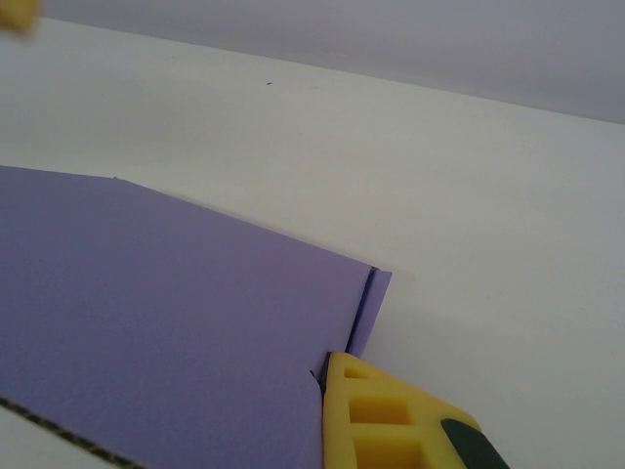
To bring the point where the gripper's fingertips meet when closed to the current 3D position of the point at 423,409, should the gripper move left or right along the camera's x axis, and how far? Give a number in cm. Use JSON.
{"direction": "right", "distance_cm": 1.8}

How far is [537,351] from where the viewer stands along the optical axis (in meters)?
0.19

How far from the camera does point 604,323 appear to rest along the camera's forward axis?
0.20 metres

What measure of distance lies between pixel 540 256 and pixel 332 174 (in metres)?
0.14

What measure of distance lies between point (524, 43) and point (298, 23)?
0.20m

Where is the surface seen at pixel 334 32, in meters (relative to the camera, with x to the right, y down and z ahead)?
(0.019, -0.193, 0.364)

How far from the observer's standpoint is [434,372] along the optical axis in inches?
7.14

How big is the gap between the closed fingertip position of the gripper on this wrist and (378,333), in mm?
105

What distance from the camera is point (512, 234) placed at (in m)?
0.24

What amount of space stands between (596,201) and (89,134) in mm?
373

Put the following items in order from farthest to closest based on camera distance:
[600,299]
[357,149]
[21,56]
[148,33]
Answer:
[148,33] > [21,56] > [357,149] > [600,299]

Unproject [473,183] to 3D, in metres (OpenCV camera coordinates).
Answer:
(0.113, -0.036, 0.272)

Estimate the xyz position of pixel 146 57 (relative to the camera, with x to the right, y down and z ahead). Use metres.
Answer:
(-0.166, -0.175, 0.374)

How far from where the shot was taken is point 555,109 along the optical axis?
0.35 meters

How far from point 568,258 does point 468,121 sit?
0.15 m

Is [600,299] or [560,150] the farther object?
[560,150]

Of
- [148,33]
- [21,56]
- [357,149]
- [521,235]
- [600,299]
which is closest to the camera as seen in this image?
[600,299]

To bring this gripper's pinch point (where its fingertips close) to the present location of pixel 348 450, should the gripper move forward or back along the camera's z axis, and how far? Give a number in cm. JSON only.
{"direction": "back", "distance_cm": 3.8}

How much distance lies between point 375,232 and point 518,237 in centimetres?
9.1

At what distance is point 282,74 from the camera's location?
0.36 metres

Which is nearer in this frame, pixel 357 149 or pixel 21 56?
pixel 357 149

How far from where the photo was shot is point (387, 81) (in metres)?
0.36

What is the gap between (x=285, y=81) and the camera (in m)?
0.35

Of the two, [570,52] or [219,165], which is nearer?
[219,165]

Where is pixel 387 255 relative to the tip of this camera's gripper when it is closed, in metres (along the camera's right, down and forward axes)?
(0.042, -0.023, 0.134)

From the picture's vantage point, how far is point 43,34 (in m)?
0.40
